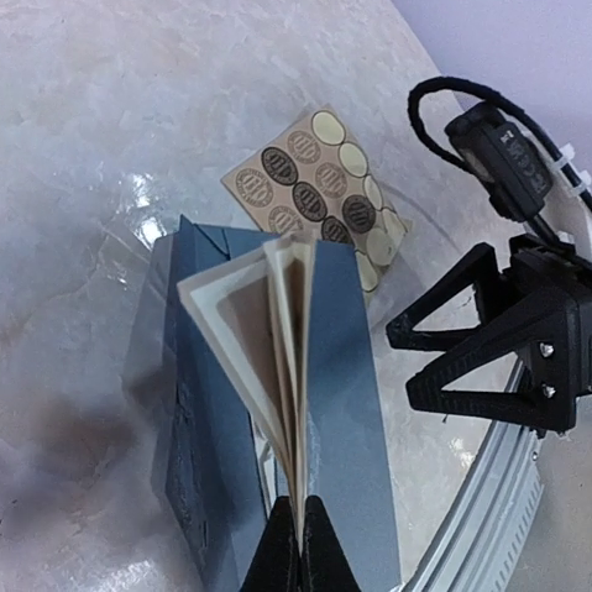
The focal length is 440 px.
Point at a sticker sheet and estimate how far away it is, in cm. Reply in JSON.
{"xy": [308, 181], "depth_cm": 26.8}
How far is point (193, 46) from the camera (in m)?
0.236
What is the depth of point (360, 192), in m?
0.288
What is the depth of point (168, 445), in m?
0.171
